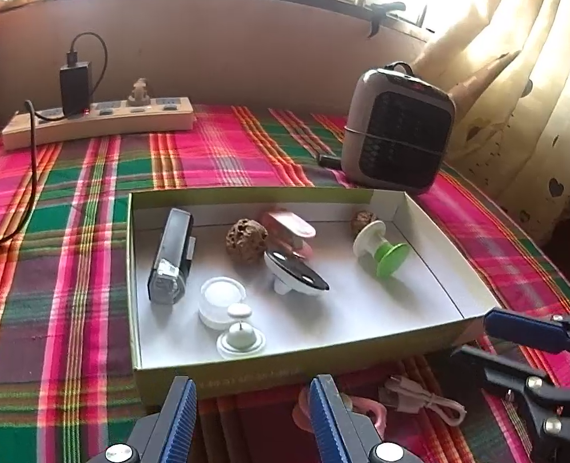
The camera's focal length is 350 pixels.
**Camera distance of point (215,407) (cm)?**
15.7 centimeters

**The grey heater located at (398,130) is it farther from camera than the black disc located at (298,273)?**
yep

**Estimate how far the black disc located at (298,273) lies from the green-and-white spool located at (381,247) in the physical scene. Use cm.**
7.7 centimeters

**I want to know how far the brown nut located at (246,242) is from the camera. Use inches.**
9.0 inches

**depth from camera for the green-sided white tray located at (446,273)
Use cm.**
26.9 centimeters

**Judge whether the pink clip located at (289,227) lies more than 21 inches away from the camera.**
nope

